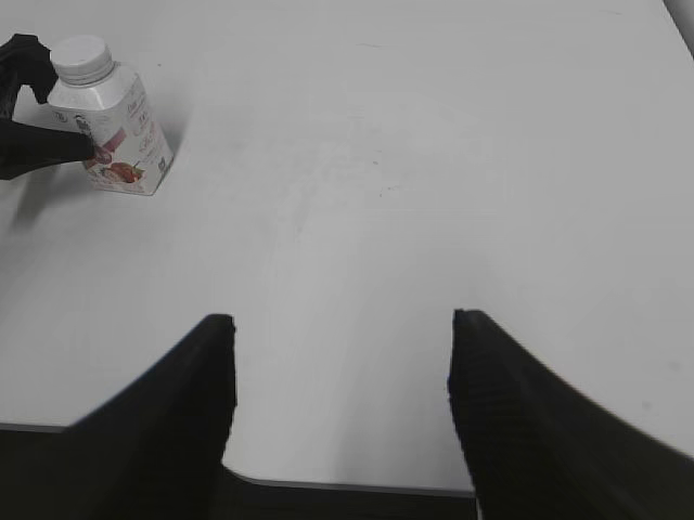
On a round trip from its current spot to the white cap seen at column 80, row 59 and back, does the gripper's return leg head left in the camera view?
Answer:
no
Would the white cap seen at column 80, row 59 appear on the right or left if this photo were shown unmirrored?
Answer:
left
